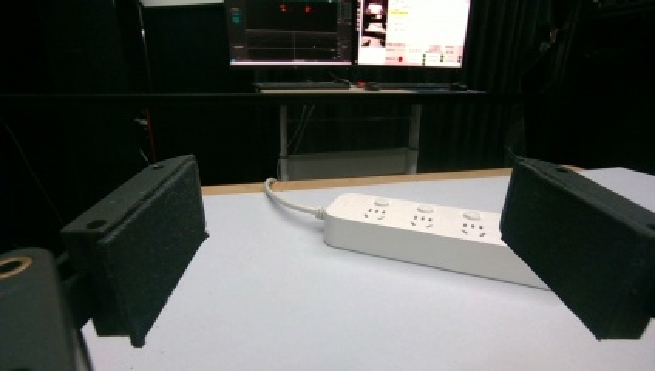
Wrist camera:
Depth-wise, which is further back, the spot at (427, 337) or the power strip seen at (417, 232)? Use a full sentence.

Of the spot at (427, 337) and the power strip seen at (417, 232), the one farther from the camera is the power strip seen at (417, 232).

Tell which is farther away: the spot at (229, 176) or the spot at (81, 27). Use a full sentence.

Between the spot at (229, 176) and the spot at (81, 27), the more distant from the lens is the spot at (229, 176).

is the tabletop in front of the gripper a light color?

yes, it's whitish

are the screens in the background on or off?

turned on

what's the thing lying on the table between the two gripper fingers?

a white power strip

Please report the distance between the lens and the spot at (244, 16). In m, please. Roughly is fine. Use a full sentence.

The camera is separated from the spot at (244, 16) by 1.5 meters.

